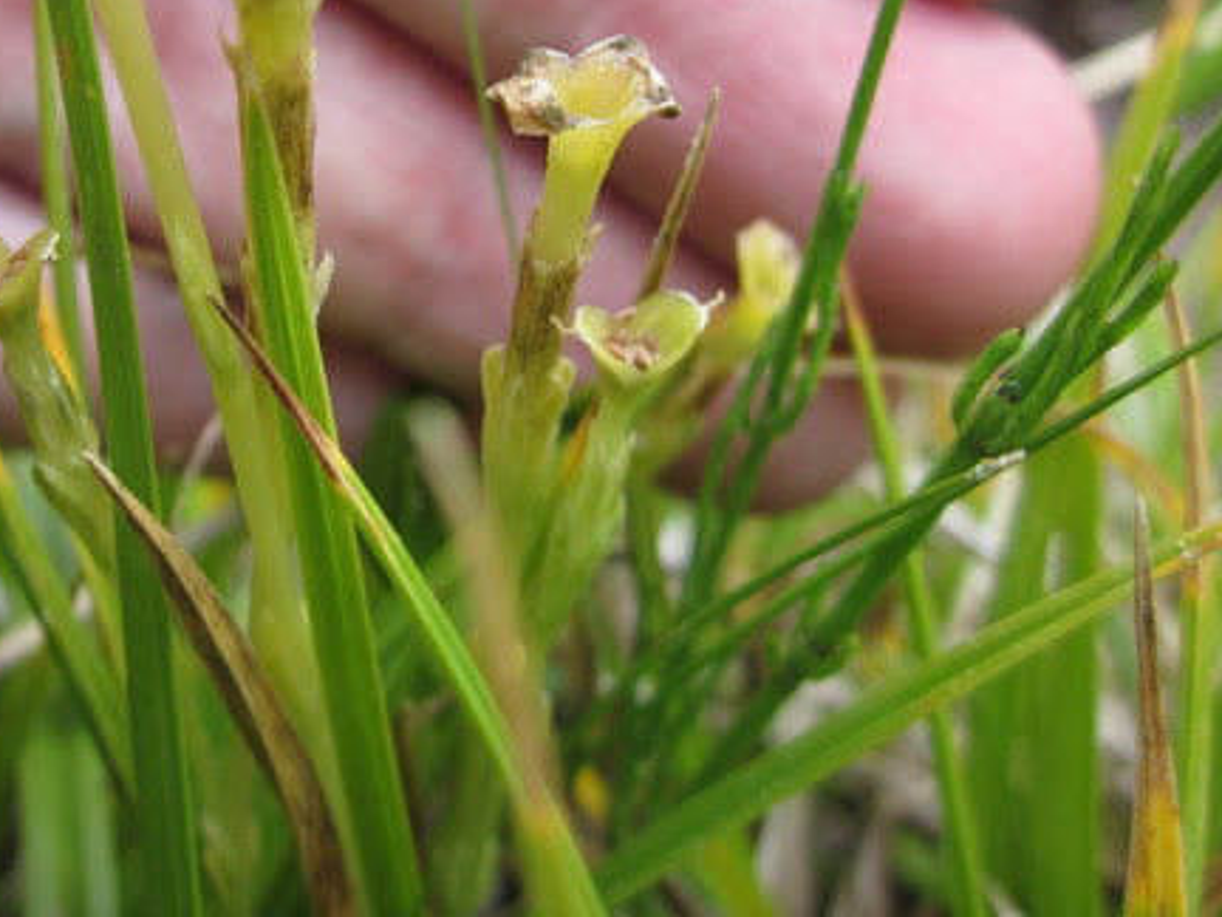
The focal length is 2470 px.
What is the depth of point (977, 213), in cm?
18.0
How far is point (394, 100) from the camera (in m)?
0.183
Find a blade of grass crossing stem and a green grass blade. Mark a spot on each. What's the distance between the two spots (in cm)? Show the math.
Blade of grass crossing stem: pixel (414, 598), depth ≈ 10.8 cm
Green grass blade: pixel (86, 97), depth ≈ 10.7 cm
Difference across the image ≈ 2.6 cm
Depth difference = 10.8 − 10.7 = 0.1 cm
Distance = √(difference across the image² + depth difference²) = √(2.6² + 0.1²) = 2.6 cm
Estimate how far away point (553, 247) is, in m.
0.111
